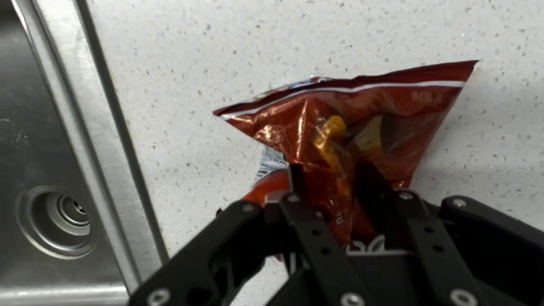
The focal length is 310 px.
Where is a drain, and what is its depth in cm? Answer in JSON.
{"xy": [55, 218], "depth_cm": 45.2}
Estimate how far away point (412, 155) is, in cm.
16.4
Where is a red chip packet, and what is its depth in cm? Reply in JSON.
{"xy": [337, 122], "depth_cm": 13.9}
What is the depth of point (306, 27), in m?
0.188
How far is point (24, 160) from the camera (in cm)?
39.4
